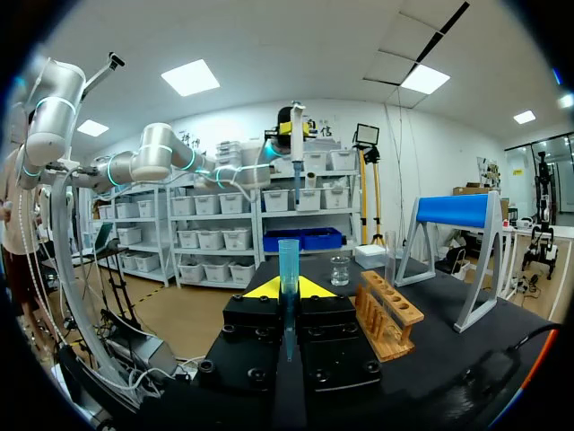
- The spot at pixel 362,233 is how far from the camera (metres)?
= 1.919
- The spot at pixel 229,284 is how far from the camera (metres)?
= 2.072
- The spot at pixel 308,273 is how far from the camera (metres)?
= 0.708
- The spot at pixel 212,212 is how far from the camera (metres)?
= 2.106
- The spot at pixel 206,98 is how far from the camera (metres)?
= 2.201
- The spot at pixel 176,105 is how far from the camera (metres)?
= 2.168
